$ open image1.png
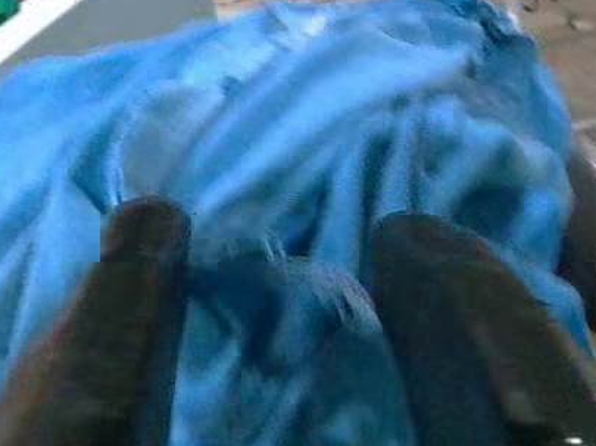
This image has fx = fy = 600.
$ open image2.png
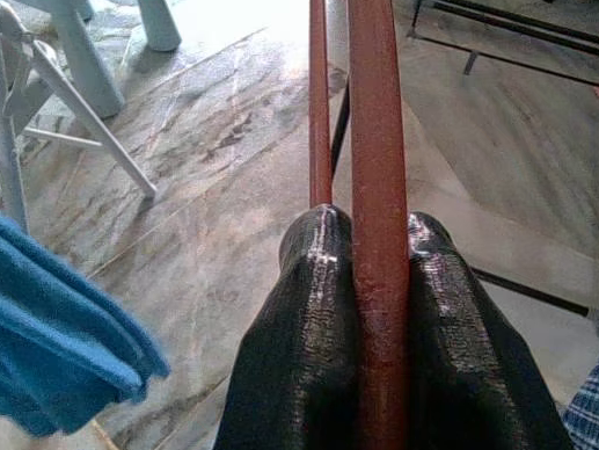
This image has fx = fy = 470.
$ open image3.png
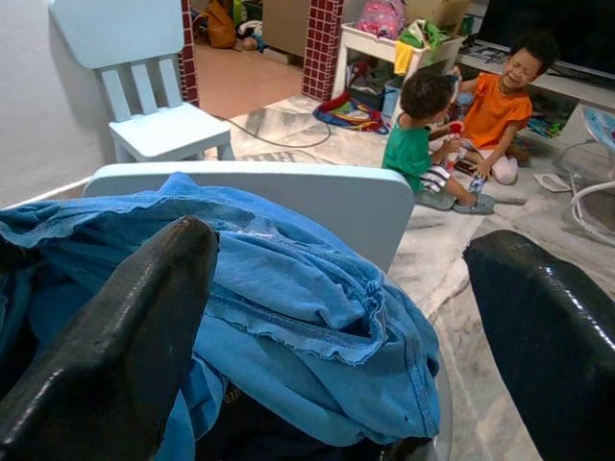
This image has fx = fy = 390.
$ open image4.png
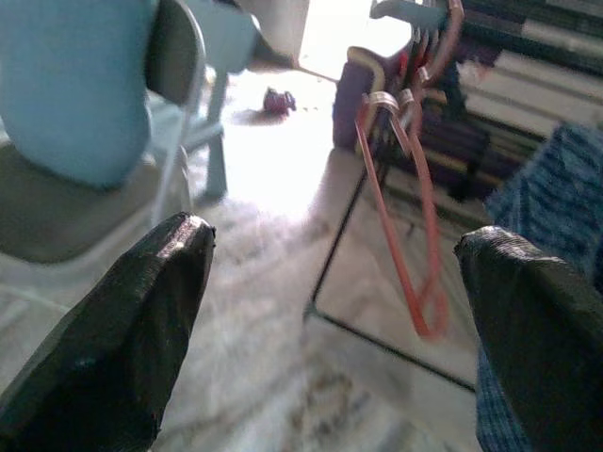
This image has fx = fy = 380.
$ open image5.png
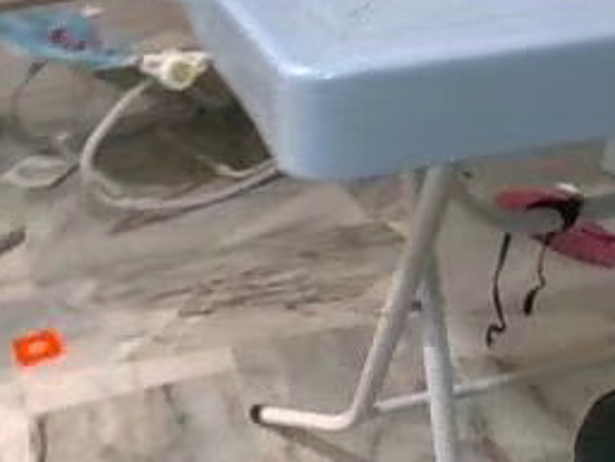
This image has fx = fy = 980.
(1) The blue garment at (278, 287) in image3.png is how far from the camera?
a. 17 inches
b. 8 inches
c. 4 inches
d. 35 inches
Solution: b.
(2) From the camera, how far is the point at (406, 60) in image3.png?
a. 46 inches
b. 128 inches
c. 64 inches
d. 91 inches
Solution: c.
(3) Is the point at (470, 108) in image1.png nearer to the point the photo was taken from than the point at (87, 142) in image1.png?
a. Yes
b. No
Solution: b.
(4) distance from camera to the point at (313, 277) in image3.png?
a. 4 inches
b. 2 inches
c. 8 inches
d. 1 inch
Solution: c.
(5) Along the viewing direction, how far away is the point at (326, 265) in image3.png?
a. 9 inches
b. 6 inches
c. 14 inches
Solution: a.
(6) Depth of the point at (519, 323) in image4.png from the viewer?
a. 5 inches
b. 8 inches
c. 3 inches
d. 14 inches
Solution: c.
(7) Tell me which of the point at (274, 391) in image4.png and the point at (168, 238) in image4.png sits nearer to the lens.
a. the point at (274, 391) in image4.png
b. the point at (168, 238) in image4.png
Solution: b.
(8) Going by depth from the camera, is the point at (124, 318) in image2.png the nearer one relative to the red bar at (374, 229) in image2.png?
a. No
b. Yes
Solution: a.
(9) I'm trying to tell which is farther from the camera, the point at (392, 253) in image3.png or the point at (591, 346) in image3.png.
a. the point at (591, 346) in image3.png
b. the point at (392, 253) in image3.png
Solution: b.
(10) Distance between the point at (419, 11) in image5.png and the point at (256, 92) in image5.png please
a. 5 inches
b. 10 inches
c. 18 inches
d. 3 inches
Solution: d.
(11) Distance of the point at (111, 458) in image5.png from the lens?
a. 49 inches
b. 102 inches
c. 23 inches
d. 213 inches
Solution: a.
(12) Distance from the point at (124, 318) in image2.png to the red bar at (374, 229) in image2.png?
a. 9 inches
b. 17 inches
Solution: b.
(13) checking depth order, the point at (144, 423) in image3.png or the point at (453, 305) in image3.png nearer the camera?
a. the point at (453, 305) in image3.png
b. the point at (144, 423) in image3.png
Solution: b.
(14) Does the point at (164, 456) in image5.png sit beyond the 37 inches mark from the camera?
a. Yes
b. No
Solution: a.
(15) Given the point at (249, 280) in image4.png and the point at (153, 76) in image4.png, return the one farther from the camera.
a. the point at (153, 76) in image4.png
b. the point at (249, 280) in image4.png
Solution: b.
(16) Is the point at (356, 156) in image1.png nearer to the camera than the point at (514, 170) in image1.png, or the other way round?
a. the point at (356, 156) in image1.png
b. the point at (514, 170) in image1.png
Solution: a.
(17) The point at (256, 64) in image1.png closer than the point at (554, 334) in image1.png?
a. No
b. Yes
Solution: a.
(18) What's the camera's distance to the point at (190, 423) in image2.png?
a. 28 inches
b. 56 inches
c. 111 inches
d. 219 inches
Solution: a.
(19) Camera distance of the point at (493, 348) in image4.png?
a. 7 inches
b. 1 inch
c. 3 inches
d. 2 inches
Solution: c.
